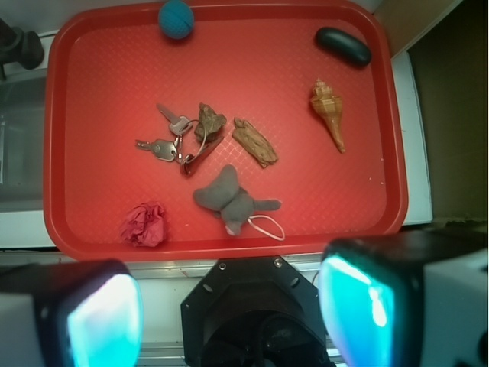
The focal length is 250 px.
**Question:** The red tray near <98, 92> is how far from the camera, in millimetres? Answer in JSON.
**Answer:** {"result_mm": 287}

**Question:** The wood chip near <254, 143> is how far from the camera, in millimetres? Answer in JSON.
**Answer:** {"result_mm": 276}

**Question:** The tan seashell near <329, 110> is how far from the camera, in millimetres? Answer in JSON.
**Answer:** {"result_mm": 271}

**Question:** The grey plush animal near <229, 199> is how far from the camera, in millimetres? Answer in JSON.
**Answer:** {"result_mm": 257}

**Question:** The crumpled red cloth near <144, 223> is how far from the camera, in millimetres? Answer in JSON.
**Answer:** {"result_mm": 258}

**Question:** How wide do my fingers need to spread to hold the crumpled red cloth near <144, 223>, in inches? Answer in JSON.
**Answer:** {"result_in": 1.7}

